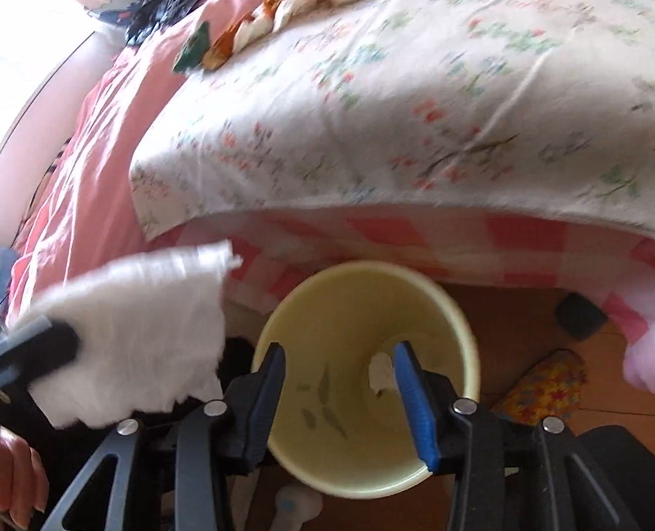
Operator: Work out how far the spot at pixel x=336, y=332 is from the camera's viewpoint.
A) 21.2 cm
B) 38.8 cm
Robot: B
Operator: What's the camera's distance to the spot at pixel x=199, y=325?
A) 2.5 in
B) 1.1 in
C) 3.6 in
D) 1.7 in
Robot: C
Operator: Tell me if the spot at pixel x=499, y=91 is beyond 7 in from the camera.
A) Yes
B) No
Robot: B
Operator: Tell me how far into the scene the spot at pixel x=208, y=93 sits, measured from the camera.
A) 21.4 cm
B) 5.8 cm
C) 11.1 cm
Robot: A
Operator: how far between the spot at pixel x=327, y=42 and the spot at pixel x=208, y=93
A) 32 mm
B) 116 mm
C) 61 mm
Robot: B
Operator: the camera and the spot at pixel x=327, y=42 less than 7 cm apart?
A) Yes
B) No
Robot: B
